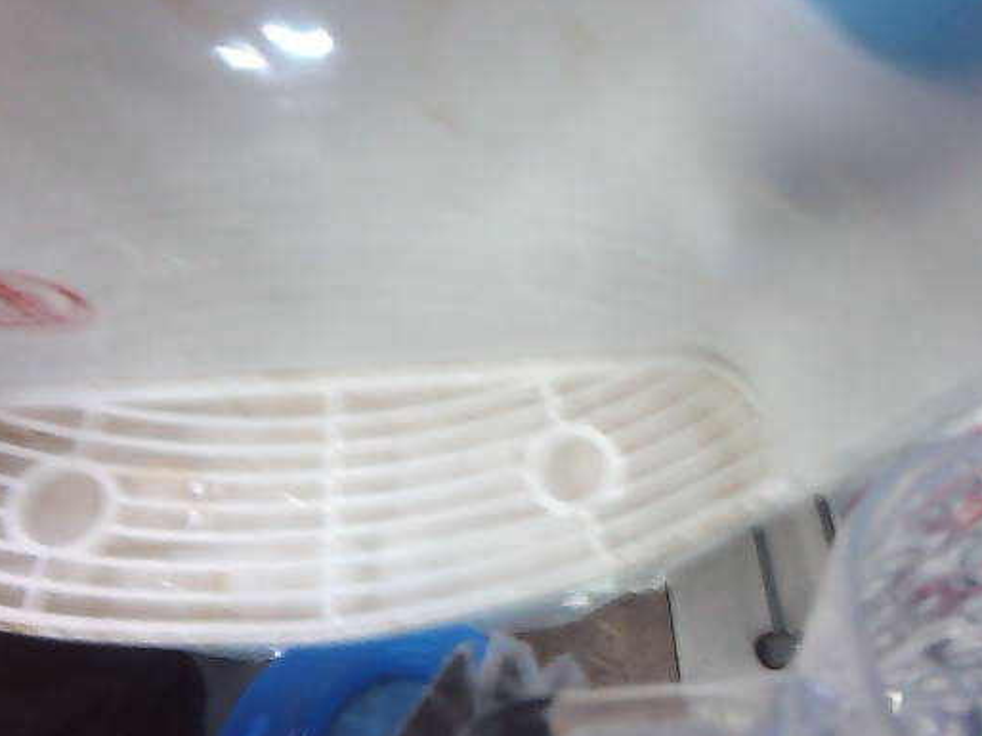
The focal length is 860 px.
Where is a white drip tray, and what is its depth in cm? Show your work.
Location: (321, 507)
Opposite edges: (350, 376), (365, 636)
Size in pixels = sqrt((365 - 350)^2 + (636 - 376)^2) = 260 px
Actual size: about 6.3 cm
Depth = focal length * actual size / size in pixels = 860 * 6.3 / 260 = 20.8 cm
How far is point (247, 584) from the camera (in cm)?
20.4
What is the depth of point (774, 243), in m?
0.17
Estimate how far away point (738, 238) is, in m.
0.17
